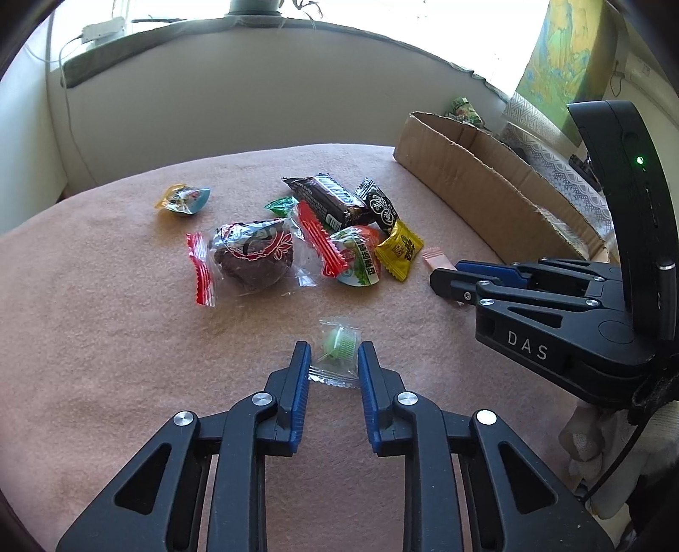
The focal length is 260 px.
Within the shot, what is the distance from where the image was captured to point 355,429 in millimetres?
107

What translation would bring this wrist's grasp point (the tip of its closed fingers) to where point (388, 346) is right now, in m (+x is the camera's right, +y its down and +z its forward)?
(0.029, 0.001, 0.008)

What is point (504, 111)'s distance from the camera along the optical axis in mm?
762

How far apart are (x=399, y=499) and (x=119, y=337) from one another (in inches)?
6.48

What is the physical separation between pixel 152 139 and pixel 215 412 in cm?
63.5

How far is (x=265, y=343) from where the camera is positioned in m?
0.126

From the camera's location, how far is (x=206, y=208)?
0.176 meters

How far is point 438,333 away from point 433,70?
856 mm

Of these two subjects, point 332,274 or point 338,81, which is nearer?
point 332,274

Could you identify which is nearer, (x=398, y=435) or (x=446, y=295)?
(x=398, y=435)

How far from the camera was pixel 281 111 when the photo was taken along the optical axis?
54.5cm

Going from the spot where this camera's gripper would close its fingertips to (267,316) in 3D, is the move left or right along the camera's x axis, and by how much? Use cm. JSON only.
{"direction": "left", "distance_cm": 3.6}

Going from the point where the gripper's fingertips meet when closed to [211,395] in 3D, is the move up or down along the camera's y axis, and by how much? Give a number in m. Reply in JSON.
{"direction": "down", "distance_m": 0.018}

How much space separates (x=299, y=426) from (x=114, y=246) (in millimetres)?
177

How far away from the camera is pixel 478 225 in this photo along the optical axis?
21.5cm

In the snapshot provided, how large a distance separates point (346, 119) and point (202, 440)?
2.554 ft

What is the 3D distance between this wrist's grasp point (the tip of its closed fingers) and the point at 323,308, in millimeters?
26

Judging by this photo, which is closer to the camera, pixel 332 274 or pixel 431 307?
pixel 332 274

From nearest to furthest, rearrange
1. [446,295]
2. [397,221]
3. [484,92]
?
[446,295] < [397,221] < [484,92]

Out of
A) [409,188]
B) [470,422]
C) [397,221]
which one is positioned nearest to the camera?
[470,422]

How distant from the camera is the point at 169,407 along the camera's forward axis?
93 mm

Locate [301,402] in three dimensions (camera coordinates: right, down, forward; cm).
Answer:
(-1.2, 4.2, 8.4)

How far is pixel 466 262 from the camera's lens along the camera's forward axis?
17.2 centimetres

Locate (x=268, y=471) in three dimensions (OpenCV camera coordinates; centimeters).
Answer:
(-2.8, 8.0, 8.7)

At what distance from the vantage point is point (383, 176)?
24.7cm

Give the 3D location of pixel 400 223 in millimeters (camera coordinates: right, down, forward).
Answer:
(49, -44, 187)

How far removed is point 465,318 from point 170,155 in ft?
2.226
